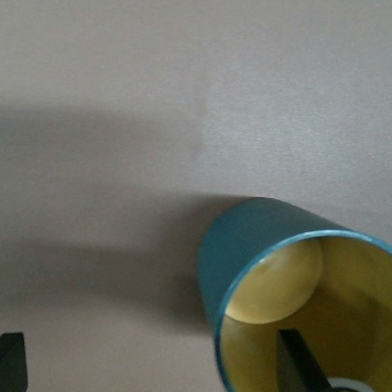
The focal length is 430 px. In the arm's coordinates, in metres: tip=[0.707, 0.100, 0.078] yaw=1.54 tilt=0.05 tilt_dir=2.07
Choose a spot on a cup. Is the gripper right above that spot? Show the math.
Cup: at (322, 324)
Where the gripper would land: (155, 273)
Error right in the image ≈ 0.087 m
Error up in the image ≈ -0.021 m
Image right, in the arm's axes = (cos(yaw), sin(yaw)) = (cos(1.54), sin(1.54)) = (0.031, 1.000)
Image up, in the arm's axes = (-sin(yaw), cos(yaw)) = (-1.000, 0.031)
Move = error right × image right + error up × image up = 0.087 × (0.031, 1.000) + (-0.021) × (-1.000, 0.031) = (0.024, 0.086) m
Goal = tip + move = (0.707, 0.100) + (0.024, 0.086) = (0.731, 0.186) m
Distance to move = √(0.024² + 0.086²) = 0.089 m
Lined up (within 0.02 m)? 0.089 ≥ 0.02, so no
